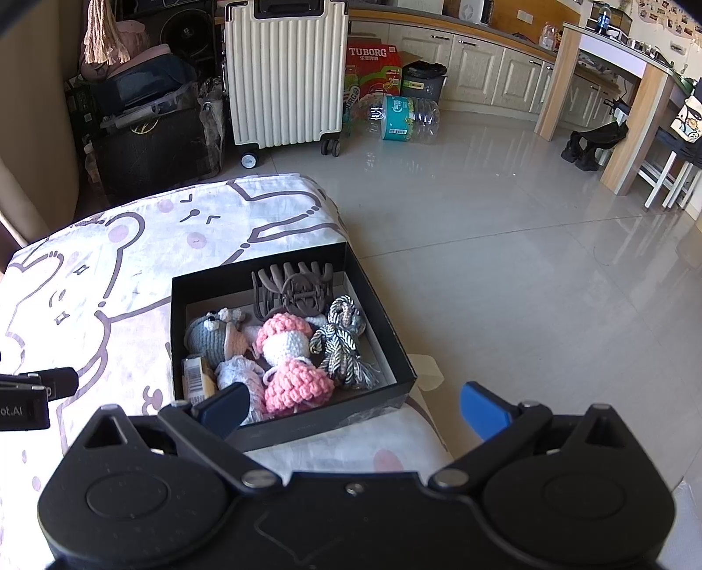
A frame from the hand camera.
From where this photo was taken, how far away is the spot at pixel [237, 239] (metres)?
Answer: 0.446 metres from the camera.
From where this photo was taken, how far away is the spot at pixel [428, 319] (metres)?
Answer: 0.600 metres from the camera.
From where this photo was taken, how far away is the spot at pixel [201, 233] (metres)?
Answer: 0.450 metres from the camera.
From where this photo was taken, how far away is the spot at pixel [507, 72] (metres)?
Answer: 1.337 metres from the camera.
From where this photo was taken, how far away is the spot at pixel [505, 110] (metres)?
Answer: 1.530 metres from the camera.
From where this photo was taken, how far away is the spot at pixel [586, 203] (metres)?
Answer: 1.007 metres from the camera.
